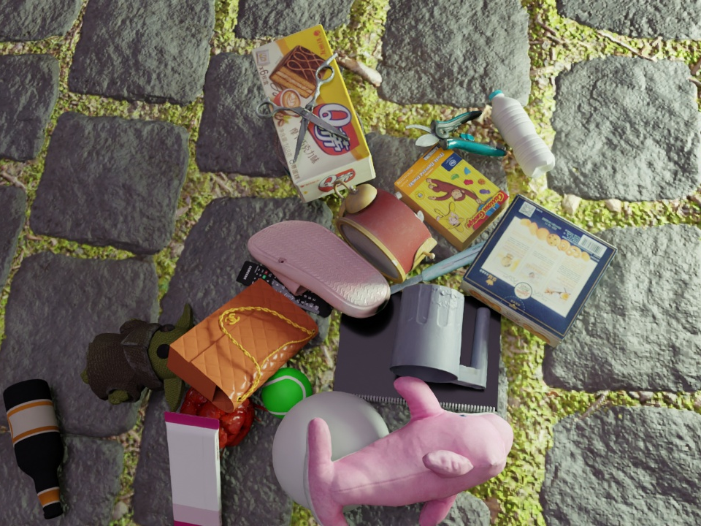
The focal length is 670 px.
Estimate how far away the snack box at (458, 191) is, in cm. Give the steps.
Opposite edges: (415, 162), (487, 225)
Actual size ~ 13.2 cm
Apparent size = sqrt((487 - 415)**2 + (225 - 162)**2) = 96 px
Distance from the camera = focal length * actual size / apparent size = 670 * 13.2 / 96 = 92.1 cm
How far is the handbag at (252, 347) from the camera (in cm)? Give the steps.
Opposite edges: (190, 386), (286, 297)
Actual size ~ 16.6 cm
Apparent size = sqrt((286 - 190)**2 + (386 - 297)**2) = 131 px
Distance from the camera = focal length * actual size / apparent size = 670 * 16.6 / 131 = 84.9 cm
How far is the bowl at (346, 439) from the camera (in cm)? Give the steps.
Opposite edges: (368, 402), (282, 489)
Actual size ~ 14.8 cm
Apparent size = sqrt((368 - 282)**2 + (489 - 402)**2) = 122 px
Distance from the camera = focal length * actual size / apparent size = 670 * 14.8 / 122 = 81.3 cm
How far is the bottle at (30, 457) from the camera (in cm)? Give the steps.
Opposite edges: (24, 380), (54, 518)
Actual size ~ 18.9 cm
Apparent size = sqrt((54 - 24)**2 + (518 - 380)**2) = 141 px
Distance from the camera = focal length * actual size / apparent size = 670 * 18.9 / 141 = 89.8 cm
